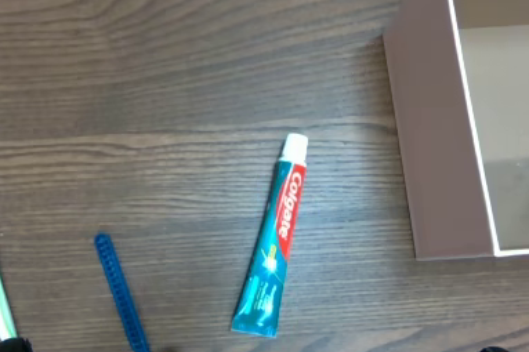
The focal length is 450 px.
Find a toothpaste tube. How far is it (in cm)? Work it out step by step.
Location: (256, 319)
Edge pixels: (252, 333), (302, 135)
Apparent size = sqrt((302 - 252)^2 + (333 - 135)^2) = 204 px
Real size: about 14.5 cm
Distance = focal length * real size / apparent size = 450 * 14.5 / 204 = 32.0 cm
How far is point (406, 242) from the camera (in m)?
0.34
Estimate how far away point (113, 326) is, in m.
0.32
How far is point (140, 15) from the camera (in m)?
0.36
